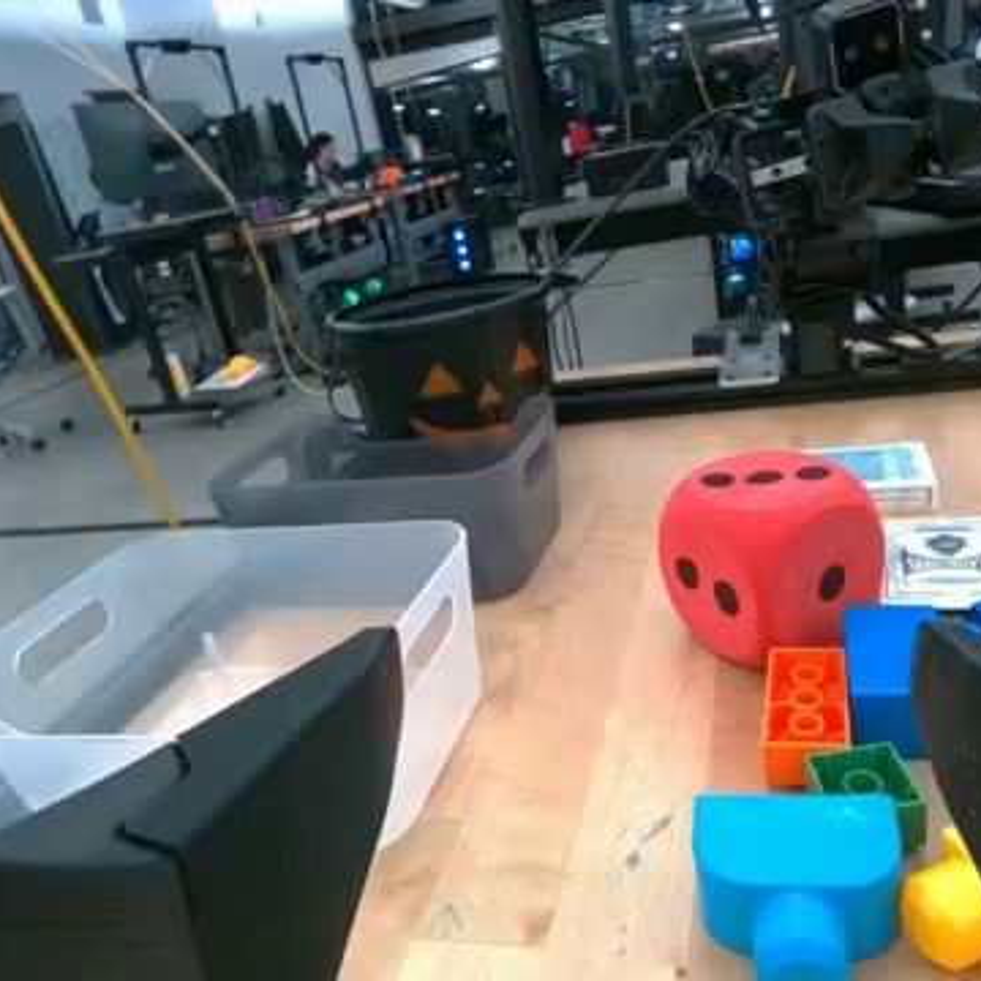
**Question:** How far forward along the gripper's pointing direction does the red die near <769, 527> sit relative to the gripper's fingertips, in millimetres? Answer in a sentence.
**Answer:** For the fingertips to be even with the red die near <769, 527>, the arm must advance 244 millimetres.

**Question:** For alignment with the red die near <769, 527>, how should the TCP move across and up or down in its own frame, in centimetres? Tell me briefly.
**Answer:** Move 7.2 centimetres to the right and 8.0 centimetres down.

